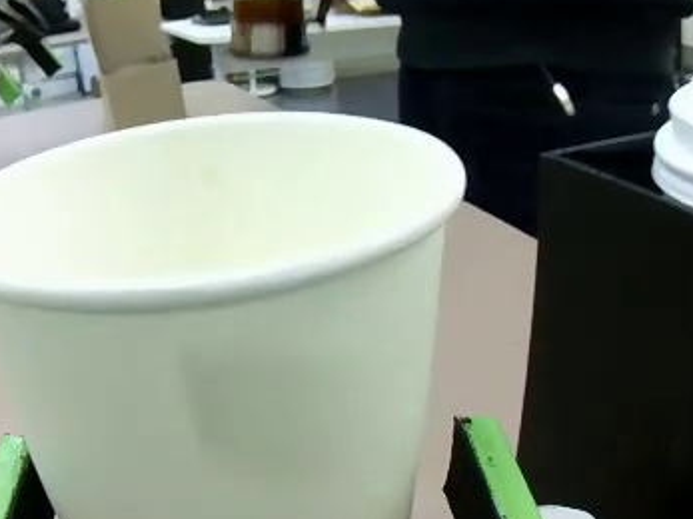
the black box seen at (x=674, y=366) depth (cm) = 16.8
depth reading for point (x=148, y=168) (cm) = 14.0
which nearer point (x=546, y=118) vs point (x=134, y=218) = point (x=134, y=218)
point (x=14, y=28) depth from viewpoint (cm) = 67.8
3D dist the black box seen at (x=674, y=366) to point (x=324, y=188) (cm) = 9.9
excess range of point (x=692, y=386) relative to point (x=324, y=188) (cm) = 2.3
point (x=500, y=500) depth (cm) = 11.2
